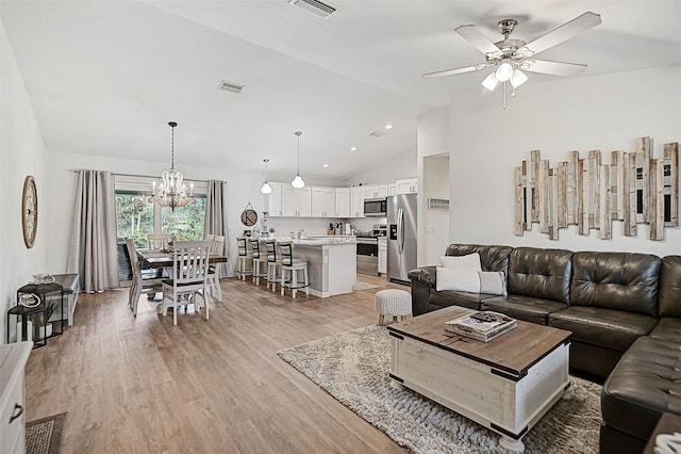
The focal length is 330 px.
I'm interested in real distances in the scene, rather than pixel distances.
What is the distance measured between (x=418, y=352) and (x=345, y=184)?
772cm

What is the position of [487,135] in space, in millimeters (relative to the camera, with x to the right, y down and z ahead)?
(1957, -1208, 4430)

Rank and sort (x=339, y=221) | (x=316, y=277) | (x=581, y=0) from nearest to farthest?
(x=581, y=0) < (x=316, y=277) < (x=339, y=221)

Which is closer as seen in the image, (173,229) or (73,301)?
(73,301)

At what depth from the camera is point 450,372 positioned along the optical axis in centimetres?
214

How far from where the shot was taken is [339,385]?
100 inches

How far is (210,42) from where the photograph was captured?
340 centimetres

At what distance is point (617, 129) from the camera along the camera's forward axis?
338cm

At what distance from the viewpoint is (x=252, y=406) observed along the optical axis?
230 cm

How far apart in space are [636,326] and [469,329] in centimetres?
135

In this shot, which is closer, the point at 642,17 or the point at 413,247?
the point at 642,17

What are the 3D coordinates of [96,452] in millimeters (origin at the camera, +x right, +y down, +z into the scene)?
(-1355, 1249, 1851)

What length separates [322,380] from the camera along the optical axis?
2.62 meters

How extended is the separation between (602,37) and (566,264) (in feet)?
6.71

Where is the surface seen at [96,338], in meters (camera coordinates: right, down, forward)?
(-2.67, 1.21, 3.64)

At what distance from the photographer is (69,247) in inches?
232

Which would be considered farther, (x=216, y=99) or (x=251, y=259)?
(x=251, y=259)

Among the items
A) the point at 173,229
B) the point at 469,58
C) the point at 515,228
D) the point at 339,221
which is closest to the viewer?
the point at 469,58

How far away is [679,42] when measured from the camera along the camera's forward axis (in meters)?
2.76

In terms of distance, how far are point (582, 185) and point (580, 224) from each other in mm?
412

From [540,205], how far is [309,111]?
3.53 meters

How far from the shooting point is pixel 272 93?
183 inches

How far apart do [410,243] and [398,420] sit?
15.6 feet
